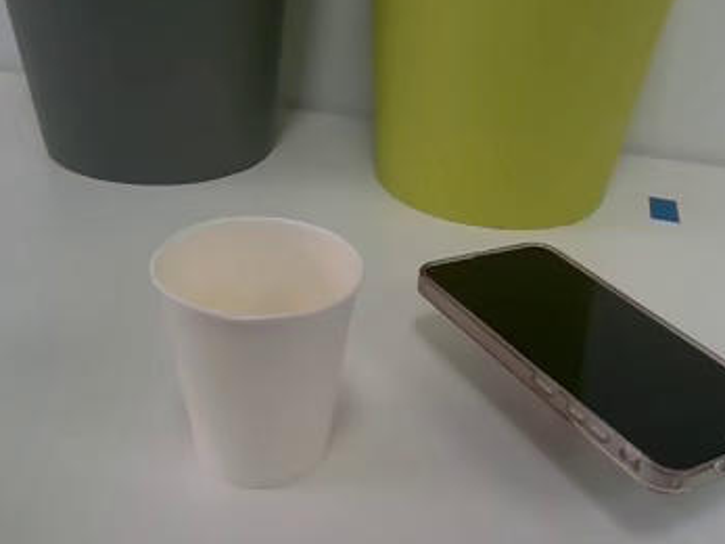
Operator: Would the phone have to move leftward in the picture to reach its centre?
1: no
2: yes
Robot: 2
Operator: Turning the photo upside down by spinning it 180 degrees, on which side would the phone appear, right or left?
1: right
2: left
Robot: 2
